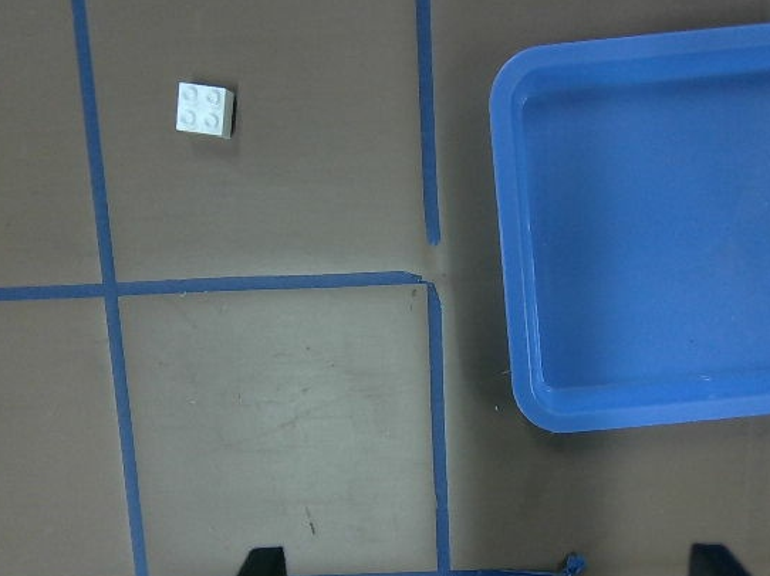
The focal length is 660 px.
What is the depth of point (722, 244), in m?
0.48
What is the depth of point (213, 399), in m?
0.51
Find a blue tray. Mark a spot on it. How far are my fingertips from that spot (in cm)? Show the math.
Where the fingertips would meet: at (490, 551), depth: about 16.0 cm
Blue tray: at (693, 179), depth: about 47.5 cm
Ahead = object depth - fingertip depth = 47.5 - 16.0 = 31.5 cm
Right of the fingertips: about 17.0 cm
Down from the fingertips: about -15.5 cm
Distance = sqrt(ahead^2 + right^2 + down^2) = sqrt(31.5^2 + 17.0^2 + (-15.5)^2) = 39.0 cm
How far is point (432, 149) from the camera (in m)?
0.48
